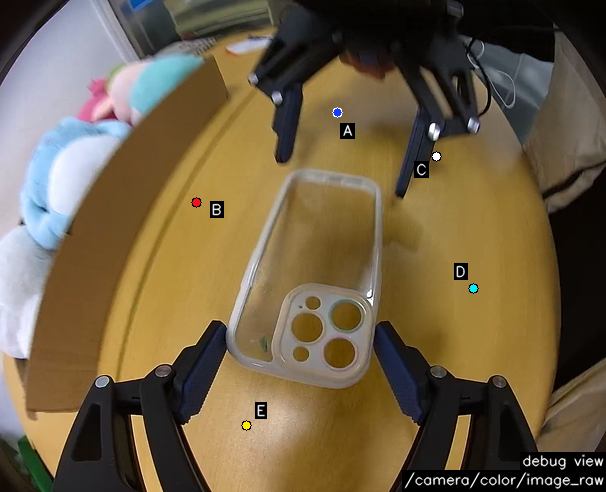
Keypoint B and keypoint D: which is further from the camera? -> Of keypoint B and keypoint D, the more distant from the viewpoint is keypoint B.
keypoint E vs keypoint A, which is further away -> Between keypoint E and keypoint A, the more distant from the lens is keypoint A.
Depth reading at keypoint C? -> From the viewpoint of this photo, keypoint C is 7.9 inches away.
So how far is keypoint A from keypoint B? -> The distance of keypoint A from keypoint B is about 7.7 inches.
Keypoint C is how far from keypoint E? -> A string stretched from keypoint E to keypoint C would measure 12.0 inches.
